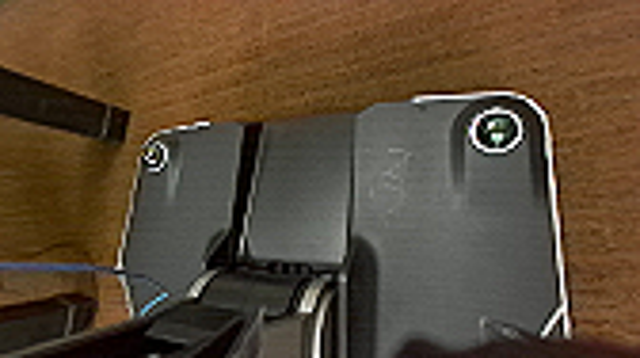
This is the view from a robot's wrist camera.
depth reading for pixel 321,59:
0.678 metres
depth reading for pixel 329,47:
0.682 metres
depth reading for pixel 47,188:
0.966 metres
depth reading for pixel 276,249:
0.520 metres
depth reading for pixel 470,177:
0.415 metres
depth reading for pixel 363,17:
0.705 metres
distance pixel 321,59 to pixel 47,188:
0.865 metres
